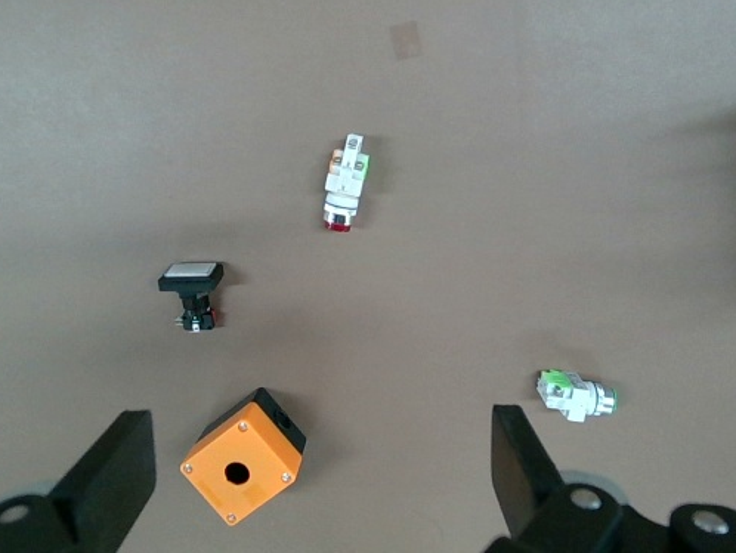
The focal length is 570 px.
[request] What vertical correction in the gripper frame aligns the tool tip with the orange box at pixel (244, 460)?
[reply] down 0.183 metres
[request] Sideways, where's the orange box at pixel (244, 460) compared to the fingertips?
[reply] left 0.091 metres
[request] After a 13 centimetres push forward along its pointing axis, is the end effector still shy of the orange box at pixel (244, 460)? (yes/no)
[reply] yes
